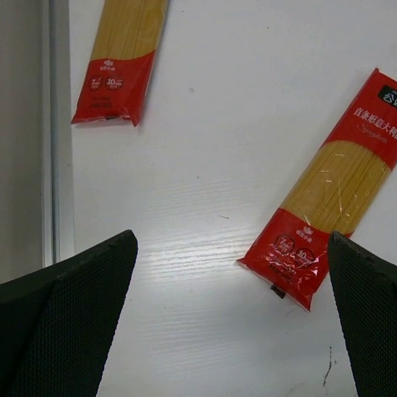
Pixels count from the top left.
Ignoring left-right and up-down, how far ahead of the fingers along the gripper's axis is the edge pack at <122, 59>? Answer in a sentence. The fingertips would come level with the edge pack at <122, 59> after a forward move of 0.296 m.
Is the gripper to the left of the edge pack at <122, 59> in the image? No
